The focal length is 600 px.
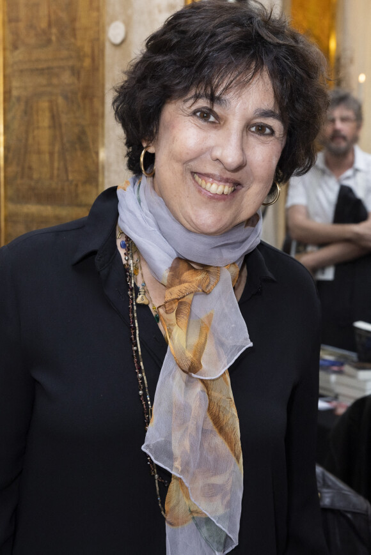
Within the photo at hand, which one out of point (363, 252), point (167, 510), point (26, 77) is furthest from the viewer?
point (26, 77)

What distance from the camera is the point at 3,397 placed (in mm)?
1277

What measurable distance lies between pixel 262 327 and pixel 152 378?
32cm

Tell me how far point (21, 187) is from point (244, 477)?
3588 mm

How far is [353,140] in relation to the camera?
4043 mm

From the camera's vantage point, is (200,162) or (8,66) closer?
(200,162)

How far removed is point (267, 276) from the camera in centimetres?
152

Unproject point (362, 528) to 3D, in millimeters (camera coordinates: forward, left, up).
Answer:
(1740, -514, -731)

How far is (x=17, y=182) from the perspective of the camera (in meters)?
4.52

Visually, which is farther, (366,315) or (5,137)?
(5,137)

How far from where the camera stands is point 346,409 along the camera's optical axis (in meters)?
2.60

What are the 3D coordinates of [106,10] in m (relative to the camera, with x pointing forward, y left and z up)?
(3.81, 0.50, 1.70)

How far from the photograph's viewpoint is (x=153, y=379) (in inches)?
52.6

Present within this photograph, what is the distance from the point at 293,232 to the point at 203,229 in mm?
2606

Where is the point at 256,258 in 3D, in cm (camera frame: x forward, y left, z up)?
(156, -19, 5)

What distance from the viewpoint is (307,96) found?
141 cm

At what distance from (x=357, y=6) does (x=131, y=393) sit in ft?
17.6

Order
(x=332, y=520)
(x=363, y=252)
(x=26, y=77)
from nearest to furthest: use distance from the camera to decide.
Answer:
(x=332, y=520) → (x=363, y=252) → (x=26, y=77)

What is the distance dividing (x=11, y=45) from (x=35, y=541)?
3930 millimetres

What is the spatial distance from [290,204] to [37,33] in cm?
217

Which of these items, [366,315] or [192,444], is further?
[366,315]

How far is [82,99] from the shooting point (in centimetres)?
406

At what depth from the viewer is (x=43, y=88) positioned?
13.9 ft
